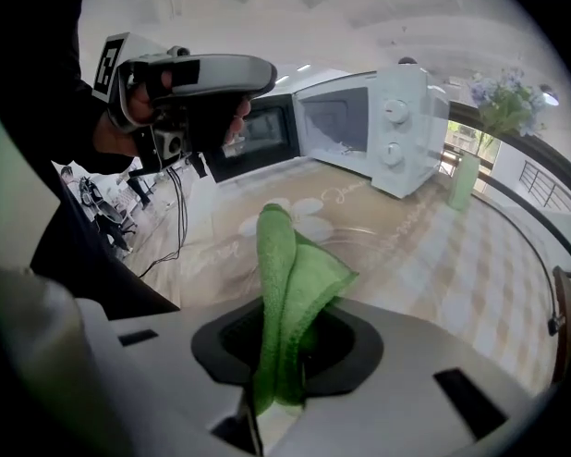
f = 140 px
### Let me know the depth of the spot at (269, 115). Measure in meters.
0.401 meters.

### the green cloth at (290, 266) or the point at (363, 242) nearer to camera
The green cloth.

### Depth reading at the spot at (376, 272), in meters?
0.160 meters.

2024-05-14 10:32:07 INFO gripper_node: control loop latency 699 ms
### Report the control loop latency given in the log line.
The control loop latency is 699 ms.

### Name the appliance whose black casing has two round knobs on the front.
A microwave, but its casing is white.

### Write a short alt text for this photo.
A wrist-camera view of a gripper holding a green cloth, facing a white microwave with its door open.

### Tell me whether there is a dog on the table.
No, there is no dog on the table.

